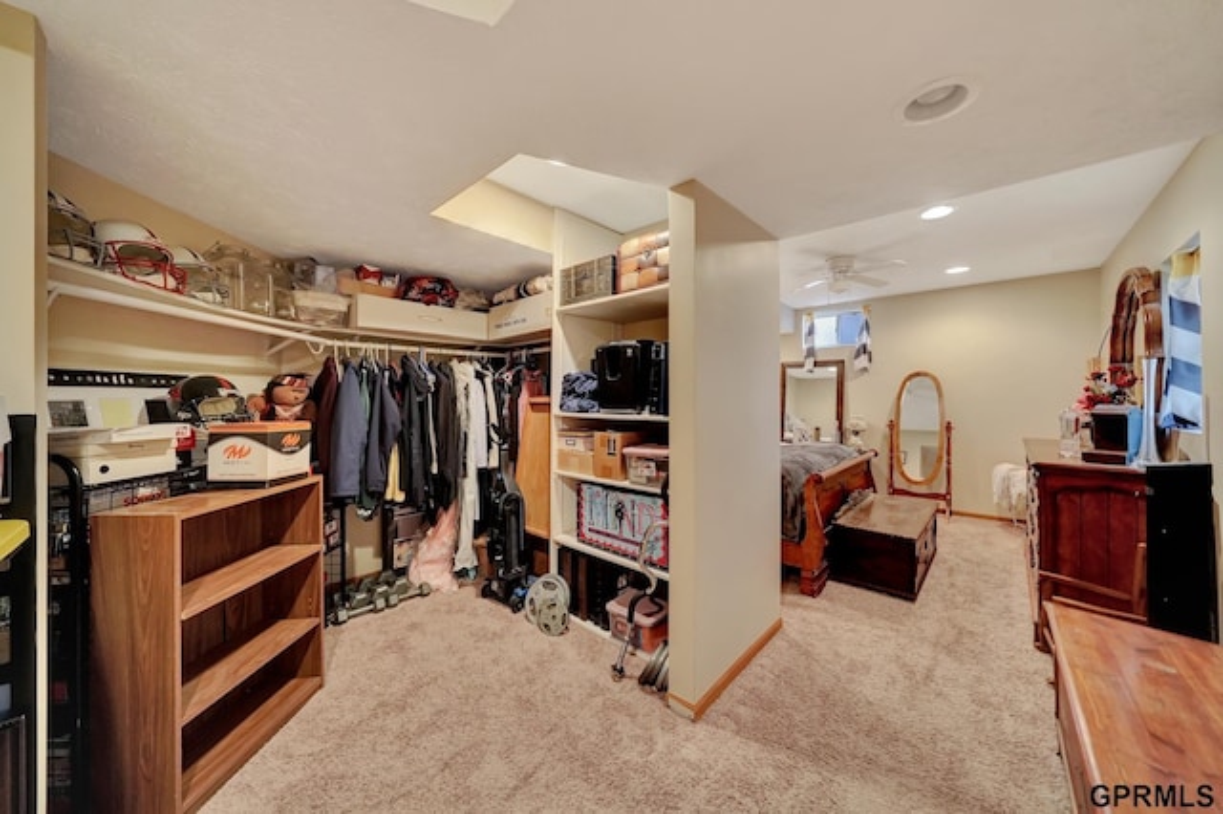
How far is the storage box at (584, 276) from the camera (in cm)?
228.3
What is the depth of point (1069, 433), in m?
2.449
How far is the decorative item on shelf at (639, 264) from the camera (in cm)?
203.6
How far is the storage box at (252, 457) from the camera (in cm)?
163.1
